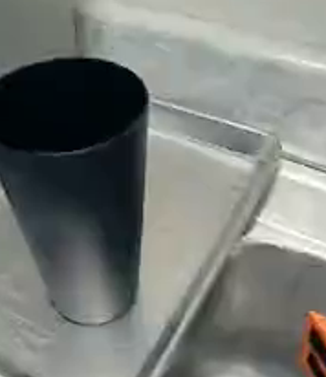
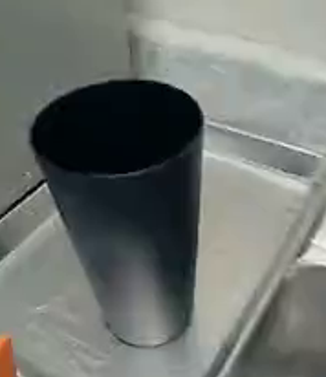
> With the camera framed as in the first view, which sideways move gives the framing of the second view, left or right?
left
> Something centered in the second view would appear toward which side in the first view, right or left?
left
